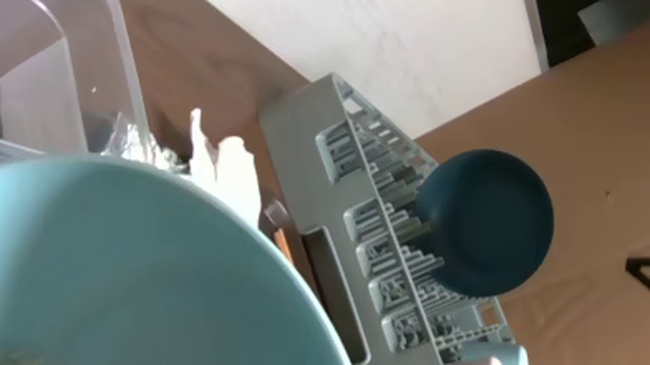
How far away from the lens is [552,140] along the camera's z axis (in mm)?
1089

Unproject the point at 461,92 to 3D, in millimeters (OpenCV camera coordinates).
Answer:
(278, -182, 1089)

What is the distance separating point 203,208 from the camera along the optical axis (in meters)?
0.12

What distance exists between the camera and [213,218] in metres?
0.12

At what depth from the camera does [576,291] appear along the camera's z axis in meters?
1.01

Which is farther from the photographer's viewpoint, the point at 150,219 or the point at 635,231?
the point at 635,231

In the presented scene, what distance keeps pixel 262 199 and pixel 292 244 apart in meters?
0.06

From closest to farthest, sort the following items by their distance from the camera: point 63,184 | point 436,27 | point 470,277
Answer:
point 63,184, point 470,277, point 436,27

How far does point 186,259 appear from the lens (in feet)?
0.41

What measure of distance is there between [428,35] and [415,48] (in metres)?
0.03

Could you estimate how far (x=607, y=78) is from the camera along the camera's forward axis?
3.487 feet

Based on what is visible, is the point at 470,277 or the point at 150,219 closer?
the point at 150,219

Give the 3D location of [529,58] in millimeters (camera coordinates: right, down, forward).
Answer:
(404, -243, 1052)

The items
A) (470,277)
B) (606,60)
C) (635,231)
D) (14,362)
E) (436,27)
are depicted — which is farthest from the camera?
(606,60)

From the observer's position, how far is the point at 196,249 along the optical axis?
0.12 meters

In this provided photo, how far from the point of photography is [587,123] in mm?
1064

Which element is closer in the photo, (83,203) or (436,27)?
(83,203)

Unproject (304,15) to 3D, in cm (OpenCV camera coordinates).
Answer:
(-2.6, -22.2, 74.6)

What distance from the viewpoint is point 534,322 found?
102.6cm

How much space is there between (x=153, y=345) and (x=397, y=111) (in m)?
0.97

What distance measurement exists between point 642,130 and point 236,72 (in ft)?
2.65

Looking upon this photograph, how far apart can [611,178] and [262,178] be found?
2.507 ft

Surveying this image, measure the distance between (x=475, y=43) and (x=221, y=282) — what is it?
90.1cm
